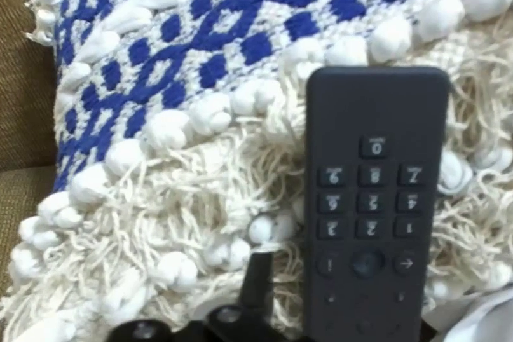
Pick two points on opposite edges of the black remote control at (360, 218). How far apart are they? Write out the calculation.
True span ~ 4.3 cm
Endpoints: (306, 218), (432, 220)
Span in pixels = sqrt((432 - 306)**2 + (220 - 218)**2) = 126 px
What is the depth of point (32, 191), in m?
0.47
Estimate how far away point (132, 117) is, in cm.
22.2
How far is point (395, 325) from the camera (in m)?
0.17
